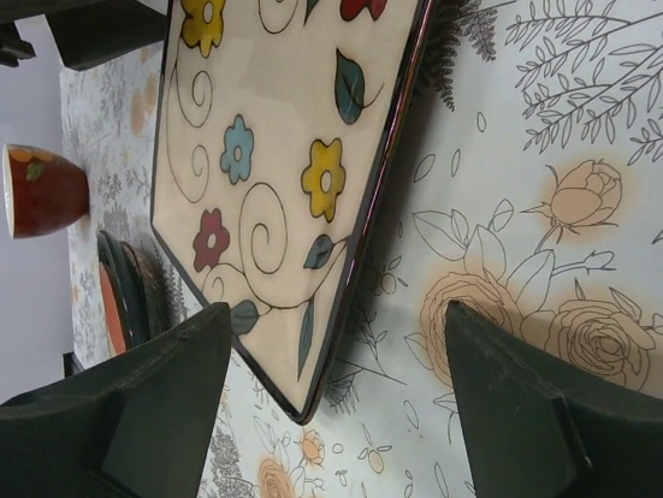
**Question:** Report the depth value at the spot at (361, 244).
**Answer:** Depth: 165 mm.

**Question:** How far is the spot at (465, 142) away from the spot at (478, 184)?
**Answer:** Roughly 14 mm.

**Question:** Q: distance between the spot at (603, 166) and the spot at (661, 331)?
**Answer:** About 42 mm, straight-line.

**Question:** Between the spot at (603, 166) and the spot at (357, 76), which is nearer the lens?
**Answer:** The spot at (603, 166) is closer to the camera.

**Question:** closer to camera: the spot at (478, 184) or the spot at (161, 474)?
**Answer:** Should be the spot at (161, 474).

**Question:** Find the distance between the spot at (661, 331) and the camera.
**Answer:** The depth is 109 mm.

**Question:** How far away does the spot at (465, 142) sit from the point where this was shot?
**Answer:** Close to 149 mm.

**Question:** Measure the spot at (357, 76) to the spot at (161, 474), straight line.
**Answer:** That's roughly 138 mm.

